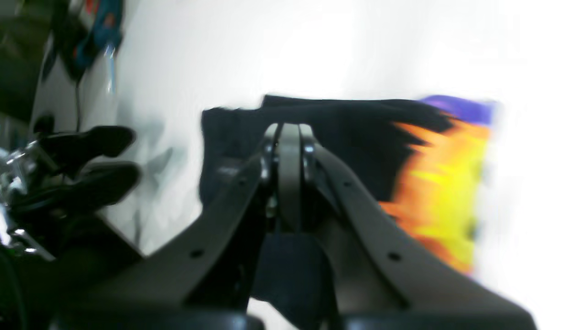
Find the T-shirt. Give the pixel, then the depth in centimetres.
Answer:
(348, 123), 21.6 centimeters
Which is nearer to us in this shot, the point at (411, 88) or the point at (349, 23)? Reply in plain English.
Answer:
The closer one is the point at (411, 88).
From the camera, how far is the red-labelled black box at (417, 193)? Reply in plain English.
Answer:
I can't spot any red-labelled black box.
